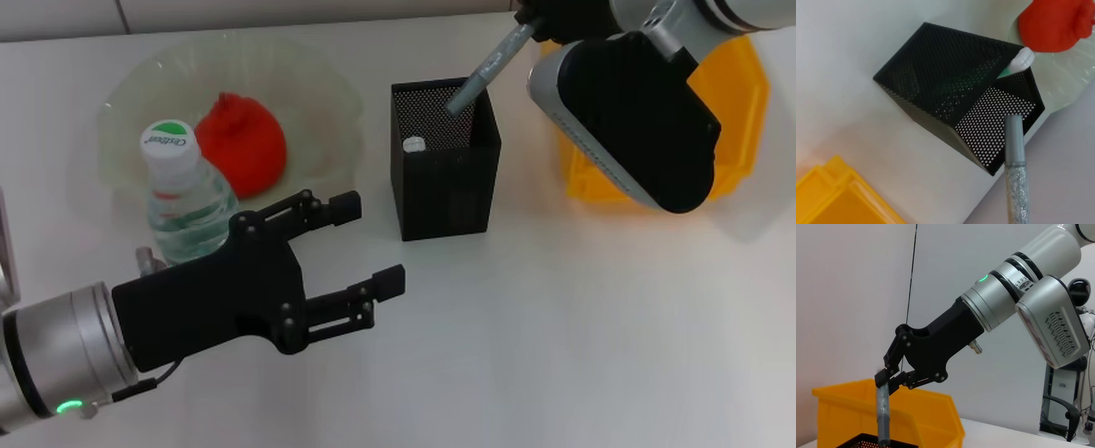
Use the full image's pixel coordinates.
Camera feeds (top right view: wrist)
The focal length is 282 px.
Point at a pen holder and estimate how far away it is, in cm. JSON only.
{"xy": [959, 88], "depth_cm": 18.5}
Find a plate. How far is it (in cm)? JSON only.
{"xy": [1057, 79], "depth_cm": 37.9}
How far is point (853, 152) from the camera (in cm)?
25.8
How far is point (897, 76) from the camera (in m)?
0.227
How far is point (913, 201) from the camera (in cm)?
33.4
